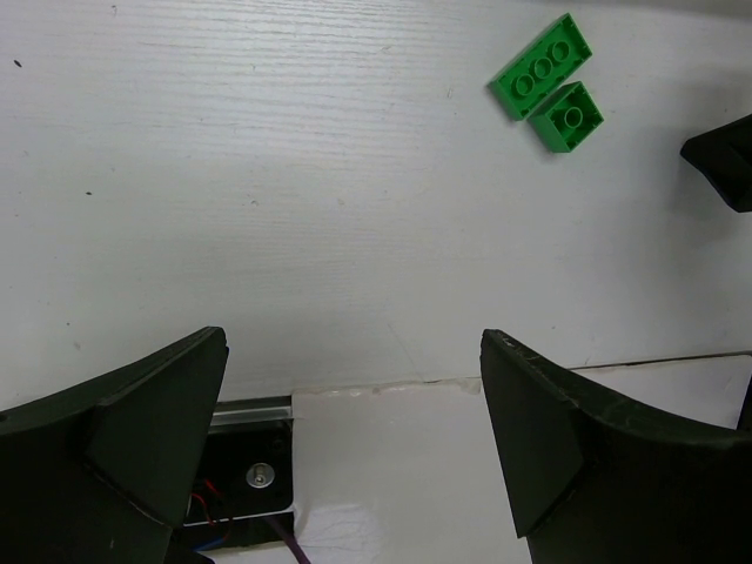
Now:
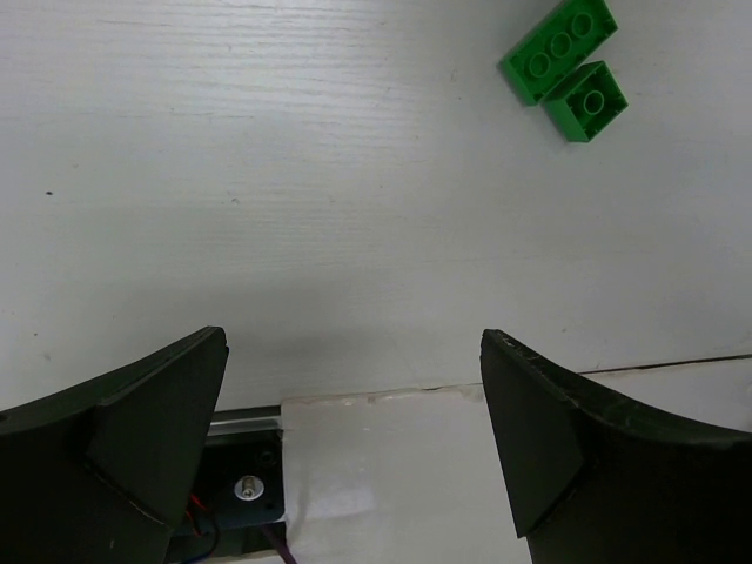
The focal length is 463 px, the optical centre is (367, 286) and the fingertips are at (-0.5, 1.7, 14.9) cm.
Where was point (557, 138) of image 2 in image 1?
[542, 149]
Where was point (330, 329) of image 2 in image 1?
[338, 324]
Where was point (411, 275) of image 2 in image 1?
[414, 274]
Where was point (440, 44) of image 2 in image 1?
[437, 66]
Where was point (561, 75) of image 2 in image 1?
[544, 94]
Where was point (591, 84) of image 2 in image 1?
[570, 101]
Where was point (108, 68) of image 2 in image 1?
[146, 84]
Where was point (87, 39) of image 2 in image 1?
[129, 58]
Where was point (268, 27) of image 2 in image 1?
[287, 50]
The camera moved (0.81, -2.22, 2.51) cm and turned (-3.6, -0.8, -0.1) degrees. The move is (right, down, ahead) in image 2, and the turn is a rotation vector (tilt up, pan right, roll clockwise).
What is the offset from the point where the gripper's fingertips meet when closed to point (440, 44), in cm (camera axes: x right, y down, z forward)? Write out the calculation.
In image 1: (437, 66)
Lens distortion: small
Without the rotation = (437, 66) rotated by (3.6, 0.8, 0.1) degrees = (446, 29)
Shift in y = 29 − 44 = -15 px
Pixels from centre = 29 − 286 = -257 px
Depth = (focal length × move down − pixels from centre × move ahead) ÷ shift = (463 × (-2.22) − (-257) × 2.51) ÷ (-15) = (-1027.86 − (-645.07)) ÷ (-15) = -382.79 ÷ (-15) = 25.5 cm
Right of the camera ≈ 4.1 cm
Down from the camera ≈ -13.5 cm
From the fingertips = (right, down, depth) − fingertips = (4.1, -13.5, 25.5) − (-0.5, 1.7, 14.9) = (4.6, -15.2, 10.6) cm
Between the fingers? no
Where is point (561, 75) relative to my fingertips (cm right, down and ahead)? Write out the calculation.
In image 1: (544, 94)
Lens distortion: small
Without the rotation = (544, 94) rotated by (3.6, 0.8, 0.1) degrees = (557, 58)
Shift in y = 58 − 75 = -17 px
Pixels from centre = 58 − 286 = -228 px
Depth = (focal length × move down − pixels from centre × move ahead) ÷ shift = (463 × (-2.22) − (-228) × 2.51) ÷ (-17) = (-1027.86 − (-572.28)) ÷ (-17) = -455.58 ÷ (-17) = 26.8 cm
Right of the camera ≈ 11.4 cm
Down from the camera ≈ -12.4 cm
From the fingertips = (right, down, depth) − fingertips = (11.4, -12.4, 26.8) − (-0.5, 1.7, 14.9) = (11.9, -14.1, 11.9) cm
Between the fingers? no
